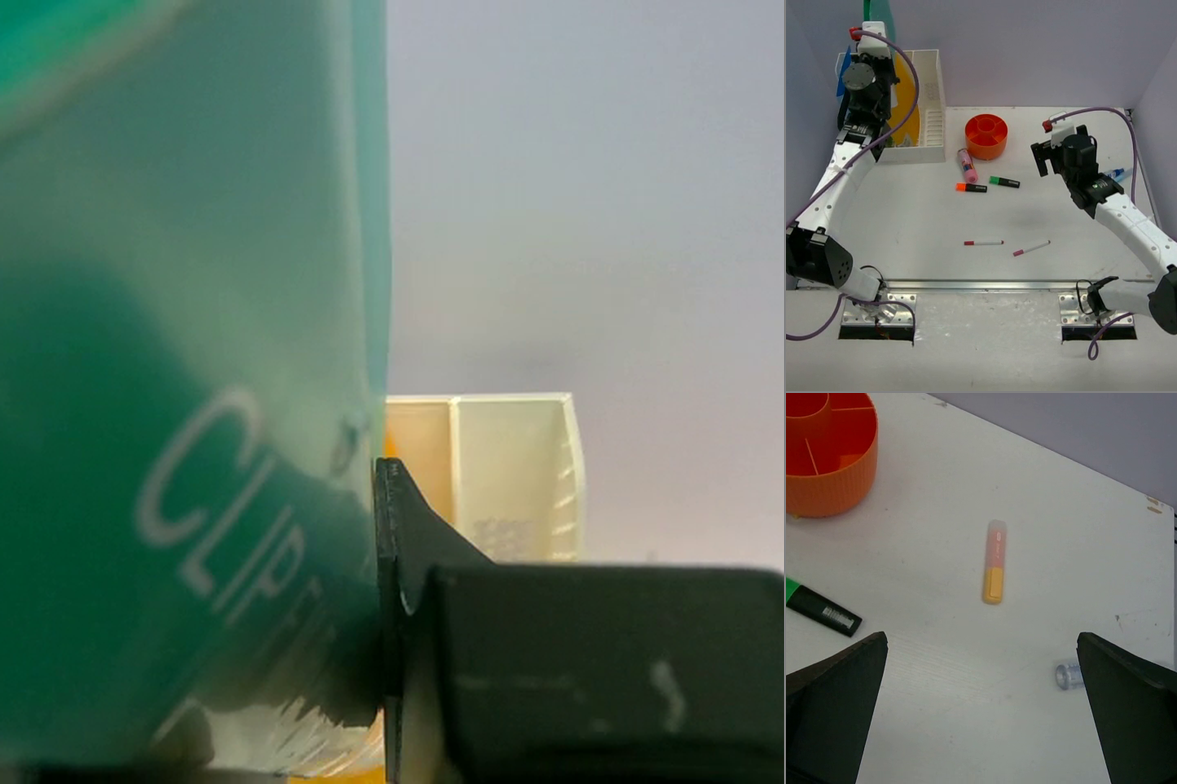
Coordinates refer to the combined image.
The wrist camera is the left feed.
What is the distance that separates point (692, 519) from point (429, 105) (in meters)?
0.400

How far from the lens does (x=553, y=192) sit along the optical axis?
390mm

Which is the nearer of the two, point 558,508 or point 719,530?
point 558,508

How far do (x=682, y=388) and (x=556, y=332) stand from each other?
104 mm

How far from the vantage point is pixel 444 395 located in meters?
0.486

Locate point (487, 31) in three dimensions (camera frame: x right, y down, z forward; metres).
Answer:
(0.051, -0.192, 0.342)

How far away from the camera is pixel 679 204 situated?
386 millimetres

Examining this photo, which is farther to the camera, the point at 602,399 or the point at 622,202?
the point at 602,399

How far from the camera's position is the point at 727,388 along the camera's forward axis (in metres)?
0.461

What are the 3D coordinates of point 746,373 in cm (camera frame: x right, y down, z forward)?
(24.9, -1.3, 45.2)

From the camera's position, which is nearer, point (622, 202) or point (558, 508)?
point (622, 202)

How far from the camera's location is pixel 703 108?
355 mm

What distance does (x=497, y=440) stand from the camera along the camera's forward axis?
469 mm

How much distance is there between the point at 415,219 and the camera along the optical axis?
40.6cm

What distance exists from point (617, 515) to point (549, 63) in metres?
0.367

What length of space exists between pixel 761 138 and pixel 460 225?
6.81 inches

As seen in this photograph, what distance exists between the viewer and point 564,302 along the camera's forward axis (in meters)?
0.434

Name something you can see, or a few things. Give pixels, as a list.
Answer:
- green clip folder [91, 410]
